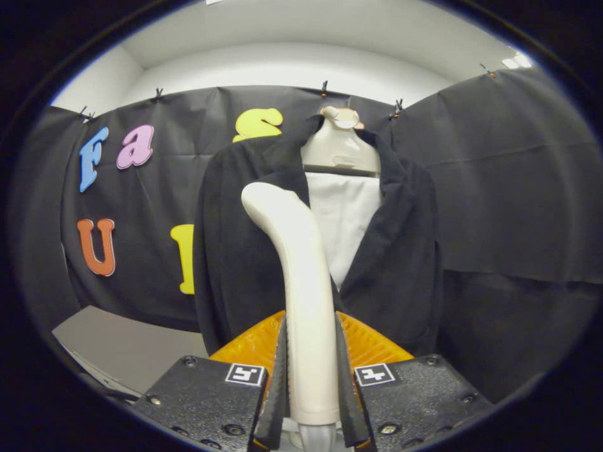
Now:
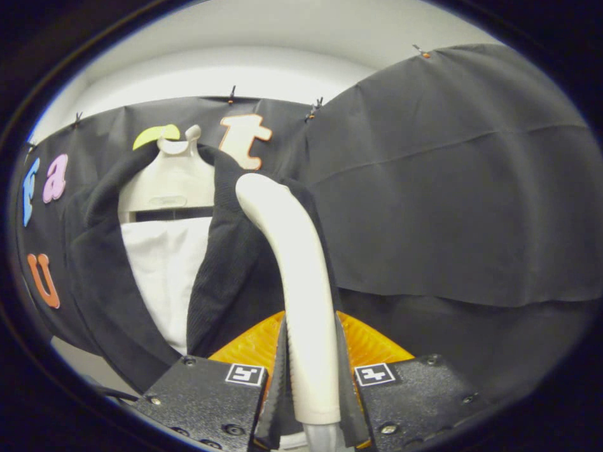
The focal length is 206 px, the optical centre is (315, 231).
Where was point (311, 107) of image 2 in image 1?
[394, 107]
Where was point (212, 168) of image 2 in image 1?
[370, 145]
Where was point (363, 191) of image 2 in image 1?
[450, 183]
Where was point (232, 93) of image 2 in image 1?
[324, 87]
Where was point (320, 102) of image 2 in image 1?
[400, 103]
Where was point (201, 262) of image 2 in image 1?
[374, 209]
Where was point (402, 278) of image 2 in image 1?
[477, 257]
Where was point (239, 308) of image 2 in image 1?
[395, 249]
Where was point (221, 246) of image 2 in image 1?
[393, 199]
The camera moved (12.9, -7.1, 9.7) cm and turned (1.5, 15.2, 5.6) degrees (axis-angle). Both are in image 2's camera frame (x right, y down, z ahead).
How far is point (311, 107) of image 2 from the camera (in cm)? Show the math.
Same point in image 1: (394, 107)
Lens distortion: too large to triangulate
Depth ~ 84.2 cm
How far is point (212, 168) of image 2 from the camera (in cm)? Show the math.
Same point in image 1: (370, 145)
Lens distortion: too large to triangulate
Depth ~ 23.6 cm
